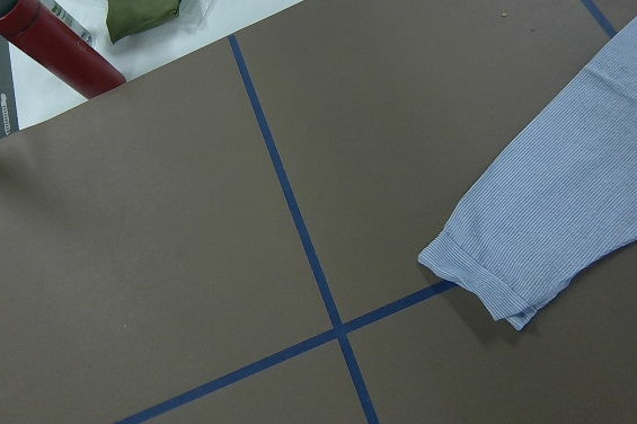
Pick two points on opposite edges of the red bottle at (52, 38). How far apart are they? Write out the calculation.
True span ~ 5.8 cm
Endpoints: (35, 59), (64, 25)
Apparent span = sqrt((64 - 35)**2 + (59 - 25)**2) = 45 px
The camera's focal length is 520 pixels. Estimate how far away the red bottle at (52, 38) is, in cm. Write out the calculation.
Depth = focal length * true span / apparent span = 520 * 5.8 / 45 = 67.0 cm
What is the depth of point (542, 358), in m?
0.476
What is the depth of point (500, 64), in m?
0.594
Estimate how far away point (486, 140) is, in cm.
56.4
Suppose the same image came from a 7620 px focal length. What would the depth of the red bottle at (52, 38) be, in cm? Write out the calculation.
Depth = focal length * true span / apparent span = 7620 * 5.8 / 45 = 982.1 cm
